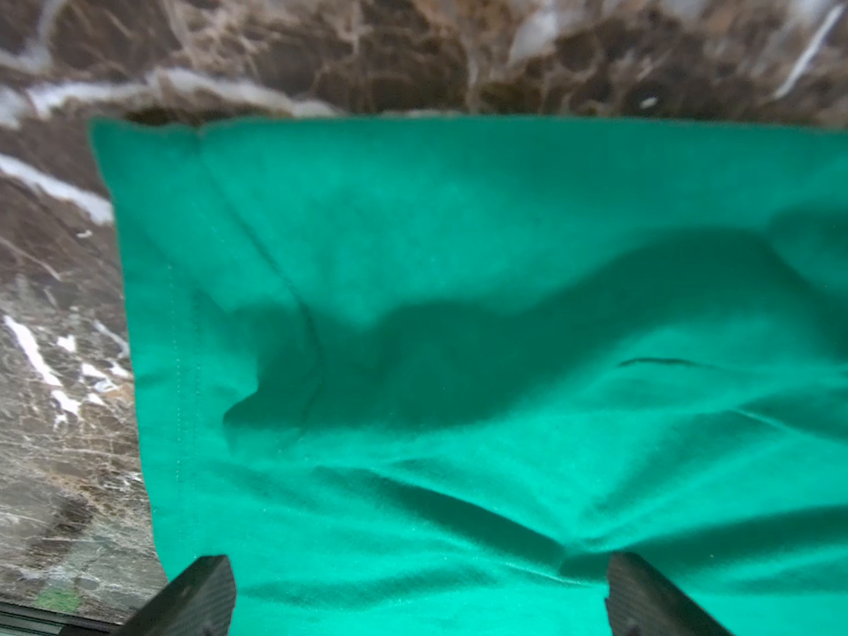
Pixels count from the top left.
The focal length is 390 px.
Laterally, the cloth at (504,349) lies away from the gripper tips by 0.9in right.
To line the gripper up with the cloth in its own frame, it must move 1.7in up.
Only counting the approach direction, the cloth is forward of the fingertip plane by 1.0in.
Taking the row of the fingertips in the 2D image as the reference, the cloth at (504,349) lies above it.
